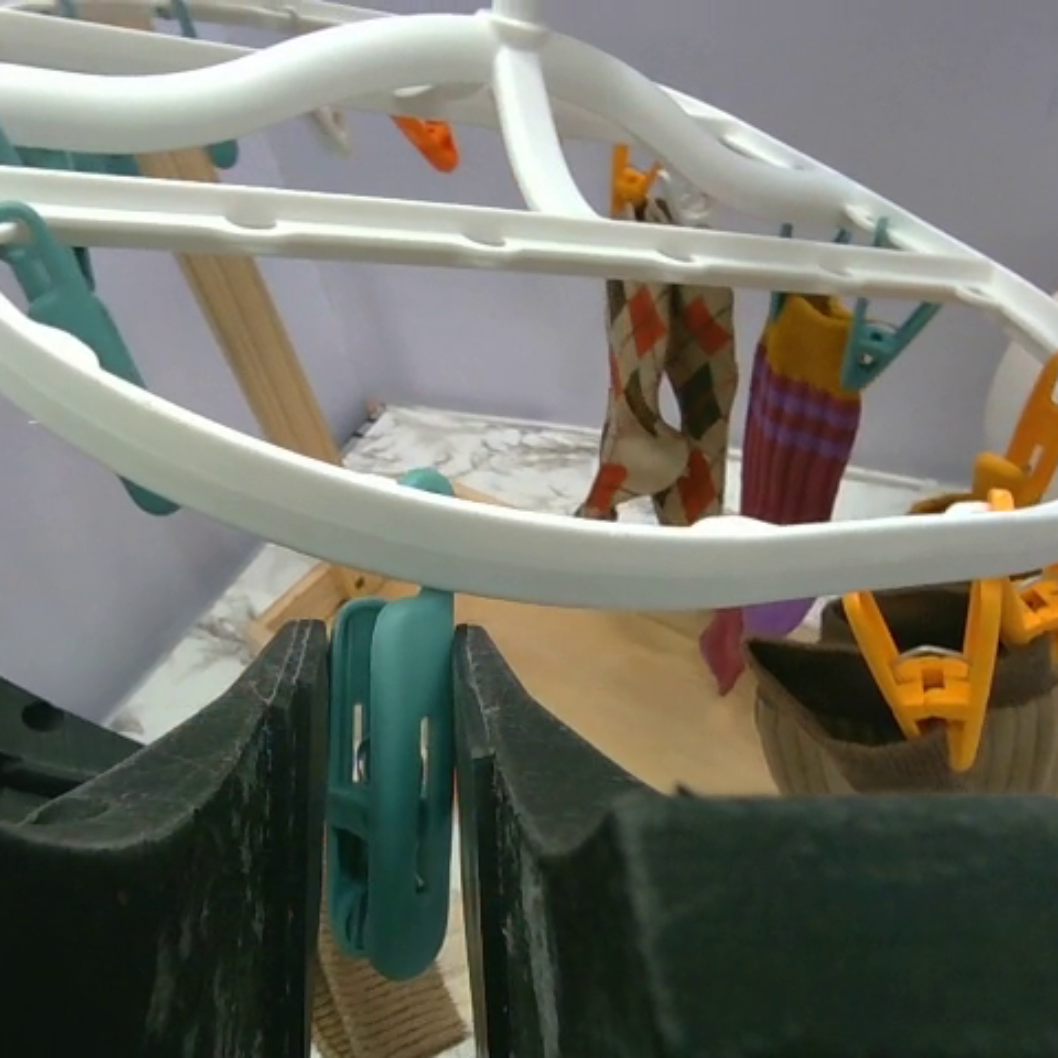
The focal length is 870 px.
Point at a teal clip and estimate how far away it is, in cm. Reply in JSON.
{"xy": [391, 836], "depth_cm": 12.9}
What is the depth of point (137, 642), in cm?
85.0
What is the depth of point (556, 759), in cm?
8.6
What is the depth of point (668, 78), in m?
0.620
